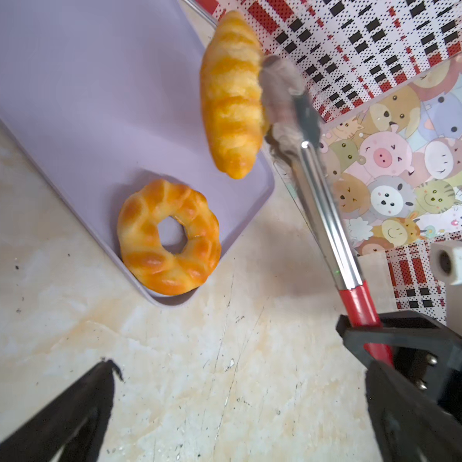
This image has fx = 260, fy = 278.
Prompt: For the tray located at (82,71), what's the left/right correction for the gripper? Roughly is fine. Reply in plain English.
Response: Compared with the fingertips, the tray sits off to the side by 145 mm left.

Prompt: how far in front of the tool tip is the tray, along the approach
Roughly is fine. Reply in plain English.
Response: The along-axis distance from the fingertips to the tray works out to 219 mm.

Prompt: The doughnut located at (169,273) within 200 mm of the fingers' ends? True or false?
Response: True

Prompt: To point my fingers straight at the tray, up or down in my image? Reply in plain English.
Response: In this camera frame, the fingers aim at the tray once they move up.

